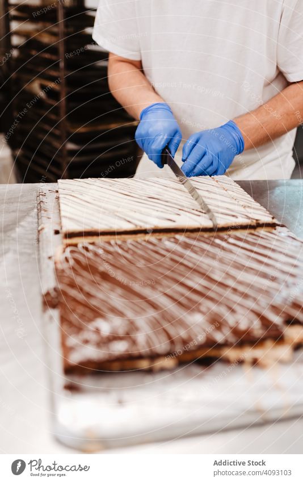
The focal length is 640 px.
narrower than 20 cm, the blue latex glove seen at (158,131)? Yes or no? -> Yes
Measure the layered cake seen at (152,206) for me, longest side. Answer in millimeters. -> 342
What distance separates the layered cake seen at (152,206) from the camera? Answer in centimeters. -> 108
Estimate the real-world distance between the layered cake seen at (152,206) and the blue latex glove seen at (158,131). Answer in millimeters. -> 212
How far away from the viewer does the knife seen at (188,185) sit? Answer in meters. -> 1.15
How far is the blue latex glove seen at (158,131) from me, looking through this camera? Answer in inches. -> 48
